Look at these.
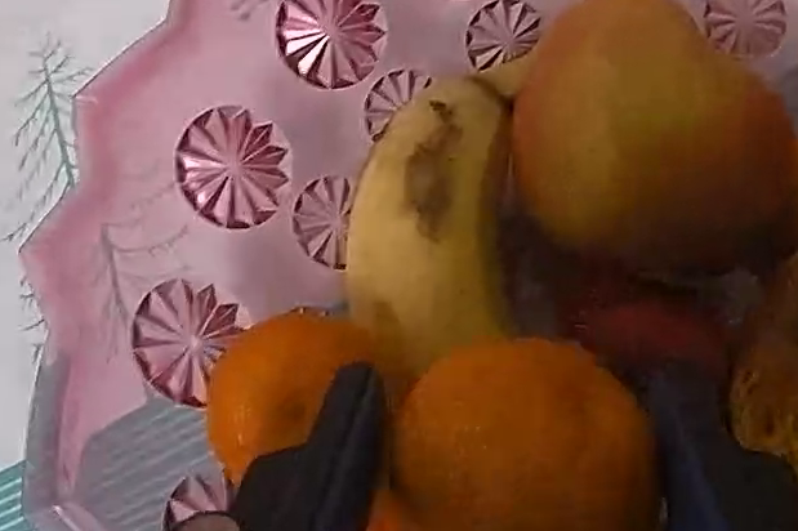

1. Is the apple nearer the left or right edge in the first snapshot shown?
Right.
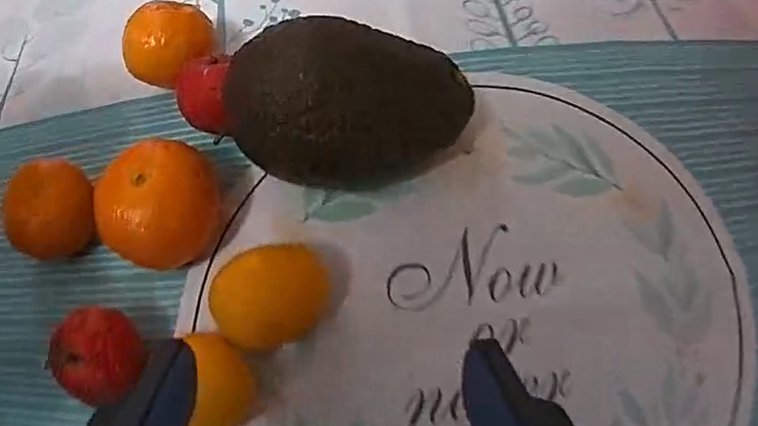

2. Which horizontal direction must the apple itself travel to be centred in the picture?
Right.
